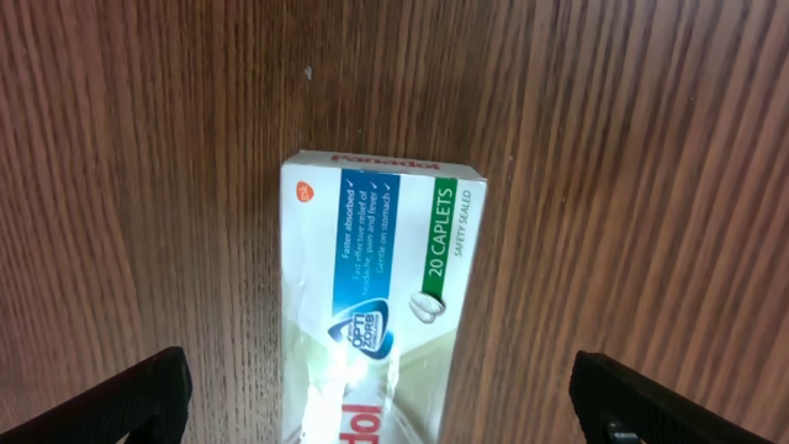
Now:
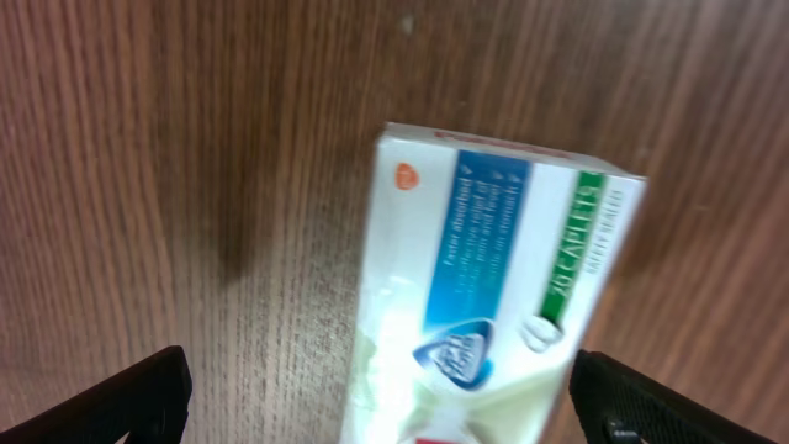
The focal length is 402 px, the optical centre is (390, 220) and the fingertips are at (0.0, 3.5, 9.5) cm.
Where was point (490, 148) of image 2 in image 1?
[370, 165]
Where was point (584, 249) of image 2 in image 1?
[449, 237]
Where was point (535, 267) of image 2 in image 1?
[413, 254]
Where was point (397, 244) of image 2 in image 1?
[304, 245]
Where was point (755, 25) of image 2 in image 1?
[573, 58]
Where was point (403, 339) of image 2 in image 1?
[319, 320]
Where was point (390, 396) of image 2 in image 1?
[315, 369]
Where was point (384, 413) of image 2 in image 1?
[312, 385]
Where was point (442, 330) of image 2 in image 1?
[347, 310]
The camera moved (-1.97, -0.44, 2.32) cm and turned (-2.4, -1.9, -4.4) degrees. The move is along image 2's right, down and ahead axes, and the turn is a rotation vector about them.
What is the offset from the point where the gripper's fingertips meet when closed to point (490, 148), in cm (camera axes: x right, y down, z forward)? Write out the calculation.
Same point in image 1: (370, 165)
Lens distortion: small
Corrected for the turn = (370, 165) rotated by (2.4, 1.9, 4.4) degrees = (388, 147)
Disparity in x = 388 - 490 = -102 px
Pixels from centre = 388 - 390 = -2 px
Depth = (focal length · move right - pixels from centre · move ahead) / disparity = (402 · (-1.97) - (-2) · 2.32) / (-102) = (-791.94 - (-4.64)) / (-102) = -787.3 / (-102) = 7.7 cm
Right of the camera = (x - centre x) · depth / focal length = (490 - 390) · 7.7 / 402 = 1.9 cm
Down from the camera = (y - centre y) · depth / focal length = (148 - 220) · 7.7 / 402 = -1.4 cm
From the fingertips = (right, down, depth) - fingertips = (1.9, -1.4, 7.7) - (0.0, 3.5, 9.5) = (1.9, -4.9, -1.8) cm
If I closed now, would that point be between the fingertips? no
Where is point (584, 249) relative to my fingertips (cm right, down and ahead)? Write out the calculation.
Same point in image 1: (449, 237)
Lens distortion: small
Corrected for the turn = (449, 237) rotated by (2.4, 1.9, 4.4) degrees = (462, 225)
Disparity in x = 462 - 584 = -122 px
Pixels from centre = 462 - 390 = 72 px
Depth = (focal length · move right - pixels from centre · move ahead) / disparity = (402 · (-1.97) - 72 · 2.32) / (-122) = (-791.94 - 167.04) / (-122) = -958.98 / (-122) = 7.9 cm
Right of the camera = (x - centre x) · depth / focal length = (584 - 390) · 7.9 / 402 = 3.8 cm
Down from the camera = (y - centre y) · depth / focal length = (249 - 220) · 7.9 / 402 = 0.6 cm
From the fingertips = (right, down, depth) - fingertips = (3.8, 0.6, 7.9) - (0.0, 3.5, 9.5) = (3.8, -2.9, -1.6) cm
If I closed now, would that point be between the fingertips? no
